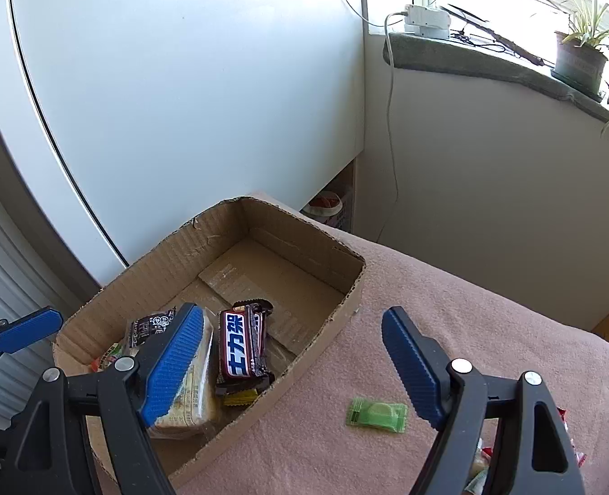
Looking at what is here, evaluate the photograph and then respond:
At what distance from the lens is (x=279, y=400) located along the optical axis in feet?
0.666

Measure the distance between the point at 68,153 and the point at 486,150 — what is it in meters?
0.700

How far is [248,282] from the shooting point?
0.926 feet

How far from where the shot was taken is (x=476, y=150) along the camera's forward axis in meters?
0.504

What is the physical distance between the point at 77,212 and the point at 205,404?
0.206 meters

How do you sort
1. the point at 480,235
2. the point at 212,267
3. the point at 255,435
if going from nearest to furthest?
1. the point at 255,435
2. the point at 212,267
3. the point at 480,235

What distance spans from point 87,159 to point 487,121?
67.0 centimetres

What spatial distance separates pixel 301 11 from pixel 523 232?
26.48 inches

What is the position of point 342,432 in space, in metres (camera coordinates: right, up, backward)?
(0.032, -0.145, -0.182)

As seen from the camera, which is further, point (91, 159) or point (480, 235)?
point (480, 235)

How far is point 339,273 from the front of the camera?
9.97 inches

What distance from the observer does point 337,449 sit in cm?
17.2

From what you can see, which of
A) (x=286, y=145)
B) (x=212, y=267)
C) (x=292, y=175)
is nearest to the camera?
(x=212, y=267)

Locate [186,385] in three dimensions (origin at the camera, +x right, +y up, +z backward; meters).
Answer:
(-0.085, -0.104, -0.175)

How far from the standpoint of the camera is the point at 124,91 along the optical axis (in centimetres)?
19.2

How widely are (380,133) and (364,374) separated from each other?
1.942 feet

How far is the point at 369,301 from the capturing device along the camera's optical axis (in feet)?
0.866

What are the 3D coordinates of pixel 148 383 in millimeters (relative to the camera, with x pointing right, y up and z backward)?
(-44, -40, -64)

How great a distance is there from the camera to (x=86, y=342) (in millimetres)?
201

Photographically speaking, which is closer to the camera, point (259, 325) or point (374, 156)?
point (259, 325)

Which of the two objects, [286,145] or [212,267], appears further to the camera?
[286,145]

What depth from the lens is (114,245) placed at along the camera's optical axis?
25.3cm

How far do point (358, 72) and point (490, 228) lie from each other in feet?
1.611
